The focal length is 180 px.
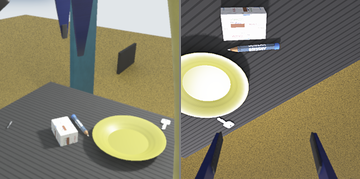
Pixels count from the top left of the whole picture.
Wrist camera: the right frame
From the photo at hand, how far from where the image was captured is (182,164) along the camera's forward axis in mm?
2062

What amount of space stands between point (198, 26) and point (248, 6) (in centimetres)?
8.0

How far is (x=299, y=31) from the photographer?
0.31 m

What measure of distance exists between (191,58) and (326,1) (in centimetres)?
22.9

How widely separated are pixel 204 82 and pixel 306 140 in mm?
2092

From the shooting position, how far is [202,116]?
36.8 cm

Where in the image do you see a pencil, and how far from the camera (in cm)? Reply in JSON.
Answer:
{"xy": [255, 48], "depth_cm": 30.1}

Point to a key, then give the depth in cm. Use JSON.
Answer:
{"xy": [226, 123], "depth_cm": 42.1}

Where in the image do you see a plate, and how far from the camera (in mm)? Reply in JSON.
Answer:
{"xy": [203, 85], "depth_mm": 337}

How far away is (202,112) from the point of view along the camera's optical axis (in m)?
0.37

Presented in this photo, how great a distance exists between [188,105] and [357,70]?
1.59 meters

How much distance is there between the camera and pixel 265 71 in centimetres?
35.0

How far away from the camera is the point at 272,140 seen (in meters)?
2.10

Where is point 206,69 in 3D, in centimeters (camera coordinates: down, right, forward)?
(-3.5, -11.4, 31.6)

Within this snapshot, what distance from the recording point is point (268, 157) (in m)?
2.35

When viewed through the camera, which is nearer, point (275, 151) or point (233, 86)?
point (233, 86)

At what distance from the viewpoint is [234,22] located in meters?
0.25

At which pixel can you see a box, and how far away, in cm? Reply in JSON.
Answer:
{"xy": [243, 23], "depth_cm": 25.2}

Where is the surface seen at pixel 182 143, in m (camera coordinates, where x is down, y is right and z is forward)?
(0.135, -0.218, 0.444)
